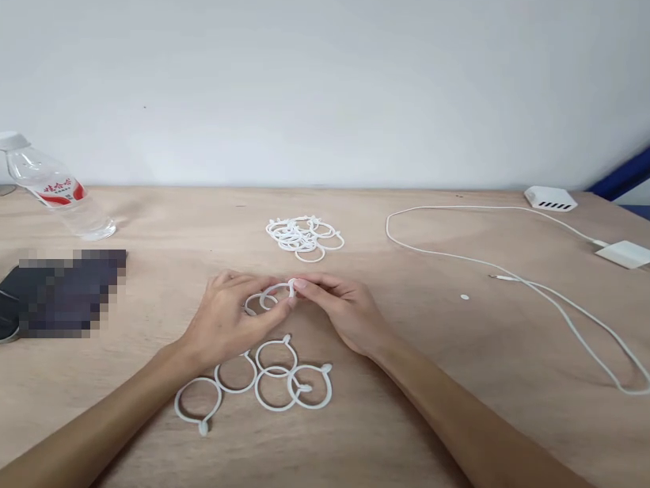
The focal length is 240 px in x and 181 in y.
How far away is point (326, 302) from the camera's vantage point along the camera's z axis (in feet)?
0.86

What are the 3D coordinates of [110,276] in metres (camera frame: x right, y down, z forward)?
(-0.328, 0.069, 0.308)

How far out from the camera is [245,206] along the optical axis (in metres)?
0.48

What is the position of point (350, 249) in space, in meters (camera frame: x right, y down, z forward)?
(0.036, 0.012, 0.431)

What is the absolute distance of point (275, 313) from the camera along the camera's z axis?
0.24 meters

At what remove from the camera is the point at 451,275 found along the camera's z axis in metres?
0.42

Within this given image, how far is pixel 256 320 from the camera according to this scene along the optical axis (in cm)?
22.8

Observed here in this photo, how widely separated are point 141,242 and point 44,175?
186mm

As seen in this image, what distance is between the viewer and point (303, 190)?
0.57 meters

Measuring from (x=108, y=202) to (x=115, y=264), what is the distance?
0.24 metres

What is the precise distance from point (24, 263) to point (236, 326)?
34.0 cm

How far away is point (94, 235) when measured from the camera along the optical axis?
349 millimetres

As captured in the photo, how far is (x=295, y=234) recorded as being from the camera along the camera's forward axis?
412 millimetres

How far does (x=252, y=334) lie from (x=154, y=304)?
0.551 ft

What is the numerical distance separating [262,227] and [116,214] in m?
0.31

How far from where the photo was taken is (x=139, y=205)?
439 millimetres

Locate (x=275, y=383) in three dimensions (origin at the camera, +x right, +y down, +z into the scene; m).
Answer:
(-0.052, 0.185, 0.253)
